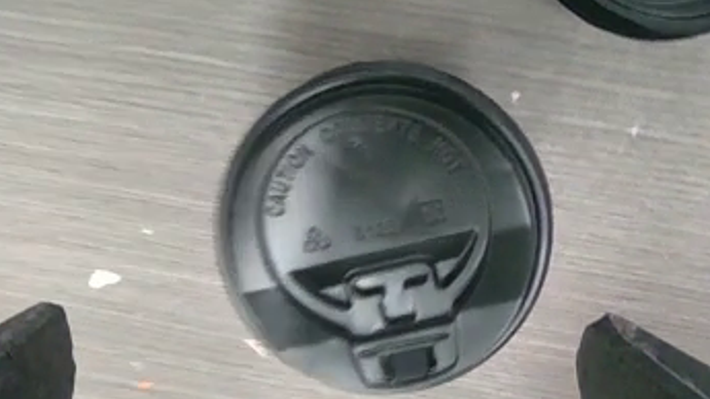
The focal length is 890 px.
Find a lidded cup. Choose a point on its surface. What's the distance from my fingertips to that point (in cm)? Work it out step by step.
Where the fingertips would meet: at (322, 327), depth ≈ 14.9 cm
Lidded cup: at (385, 251), depth ≈ 23.0 cm
Ahead = object depth − fingertip depth = 23.0 − 14.9 = 8.1 cm
Right of the fingertips ≈ 1.5 cm
Down from the fingertips ≈ -1.0 cm
Straight-line distance = √(ahead² + right² + down²) = √(8.1² + 1.5² + (-1.0)²) = 8.3 cm
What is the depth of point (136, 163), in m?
0.335
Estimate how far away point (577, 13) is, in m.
0.283
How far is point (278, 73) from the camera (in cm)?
32.3
